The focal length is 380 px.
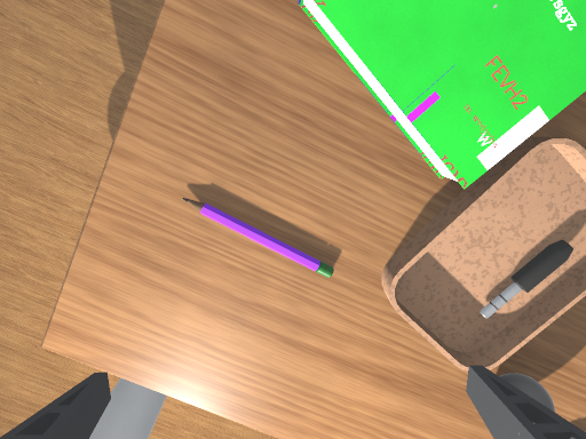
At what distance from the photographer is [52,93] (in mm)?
917

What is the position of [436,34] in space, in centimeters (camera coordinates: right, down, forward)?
(6.9, -8.9, 18.3)

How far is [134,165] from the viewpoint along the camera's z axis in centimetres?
23.1

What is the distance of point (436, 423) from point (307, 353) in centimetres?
11.5

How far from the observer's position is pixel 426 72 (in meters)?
0.187

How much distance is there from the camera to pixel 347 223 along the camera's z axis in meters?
0.242

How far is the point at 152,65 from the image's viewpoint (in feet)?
0.711

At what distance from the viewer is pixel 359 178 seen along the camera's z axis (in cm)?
23.5

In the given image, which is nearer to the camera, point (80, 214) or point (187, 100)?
point (187, 100)

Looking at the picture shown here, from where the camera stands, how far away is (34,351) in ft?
3.613

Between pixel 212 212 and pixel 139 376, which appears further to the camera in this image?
pixel 139 376

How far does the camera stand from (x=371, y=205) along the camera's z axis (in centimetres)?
23.9

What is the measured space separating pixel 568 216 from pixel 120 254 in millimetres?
287

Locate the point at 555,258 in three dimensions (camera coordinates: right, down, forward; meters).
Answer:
(0.162, 0.024, 0.233)

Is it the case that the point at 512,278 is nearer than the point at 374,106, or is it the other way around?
the point at 374,106

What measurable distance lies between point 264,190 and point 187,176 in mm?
49

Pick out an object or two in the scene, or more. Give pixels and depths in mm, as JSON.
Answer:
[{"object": "plug", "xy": [531, 274], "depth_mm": 236}, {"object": "tray", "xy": [496, 255], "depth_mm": 245}, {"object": "pencil", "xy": [261, 238], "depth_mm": 237}]

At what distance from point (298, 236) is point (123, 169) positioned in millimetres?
116
